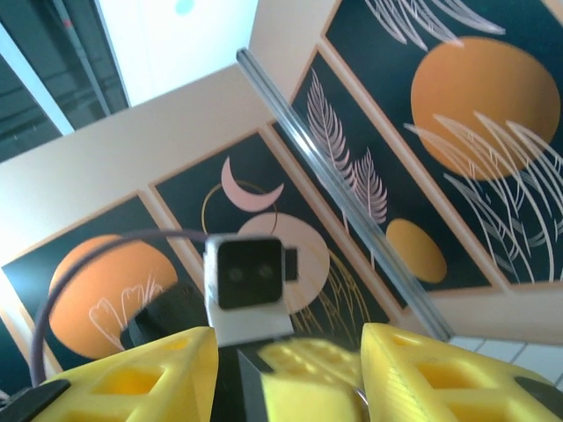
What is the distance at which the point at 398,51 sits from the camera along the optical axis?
0.586 metres

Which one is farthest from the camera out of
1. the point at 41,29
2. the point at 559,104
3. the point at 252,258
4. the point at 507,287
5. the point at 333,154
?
the point at 41,29

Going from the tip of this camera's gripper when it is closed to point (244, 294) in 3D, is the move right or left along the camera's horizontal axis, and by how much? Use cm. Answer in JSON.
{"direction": "left", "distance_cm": 2.4}

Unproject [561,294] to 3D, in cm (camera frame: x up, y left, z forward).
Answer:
(-13.3, -46.8, 57.4)

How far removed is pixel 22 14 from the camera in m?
2.123

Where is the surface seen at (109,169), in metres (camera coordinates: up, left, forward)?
(0.107, 0.404, 0.814)

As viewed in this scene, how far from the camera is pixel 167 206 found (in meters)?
0.828

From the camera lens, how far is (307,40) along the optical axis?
754 millimetres

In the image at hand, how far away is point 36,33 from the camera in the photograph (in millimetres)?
2245

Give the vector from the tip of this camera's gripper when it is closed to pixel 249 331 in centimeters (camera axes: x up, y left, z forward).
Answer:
(-3.3, 2.1, 10.9)

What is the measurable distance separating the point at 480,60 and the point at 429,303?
61.3 centimetres

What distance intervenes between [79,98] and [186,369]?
315.5 centimetres

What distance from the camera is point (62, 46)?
7.735ft

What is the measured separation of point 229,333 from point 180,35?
2.419 metres

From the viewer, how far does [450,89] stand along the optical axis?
0.544m

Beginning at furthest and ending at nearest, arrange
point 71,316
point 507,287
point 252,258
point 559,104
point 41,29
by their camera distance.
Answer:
point 41,29, point 71,316, point 507,287, point 559,104, point 252,258

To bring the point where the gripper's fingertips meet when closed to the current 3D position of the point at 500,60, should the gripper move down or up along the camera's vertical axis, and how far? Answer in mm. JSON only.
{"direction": "up", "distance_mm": 243}

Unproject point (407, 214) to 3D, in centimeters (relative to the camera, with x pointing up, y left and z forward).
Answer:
(0.1, -28.8, 78.9)

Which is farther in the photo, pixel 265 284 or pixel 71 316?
pixel 71 316

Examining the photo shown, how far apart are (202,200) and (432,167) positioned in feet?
1.709

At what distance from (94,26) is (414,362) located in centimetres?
288.1

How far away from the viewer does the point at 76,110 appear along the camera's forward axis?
2.690 metres

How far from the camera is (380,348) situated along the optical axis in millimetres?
76

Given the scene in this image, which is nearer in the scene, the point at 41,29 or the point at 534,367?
the point at 534,367

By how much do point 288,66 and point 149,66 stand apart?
193.7 cm

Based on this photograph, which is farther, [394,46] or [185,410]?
[394,46]

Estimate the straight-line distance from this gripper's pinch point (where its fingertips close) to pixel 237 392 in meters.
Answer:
0.104
